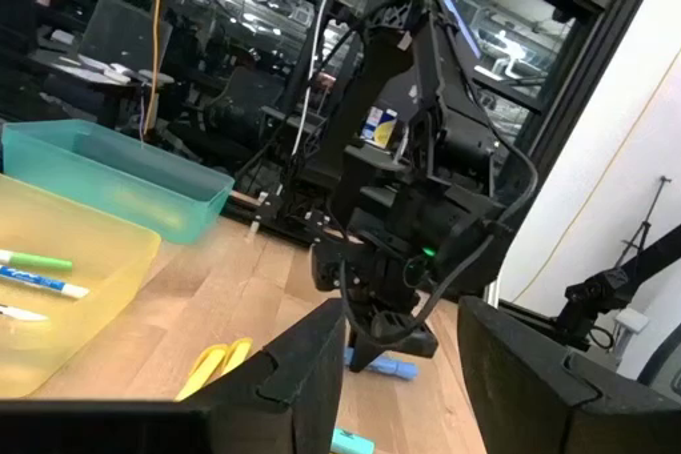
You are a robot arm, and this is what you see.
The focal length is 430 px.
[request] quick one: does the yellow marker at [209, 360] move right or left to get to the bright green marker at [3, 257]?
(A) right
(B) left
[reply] B
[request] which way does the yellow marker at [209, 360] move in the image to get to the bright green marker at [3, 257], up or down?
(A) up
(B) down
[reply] A
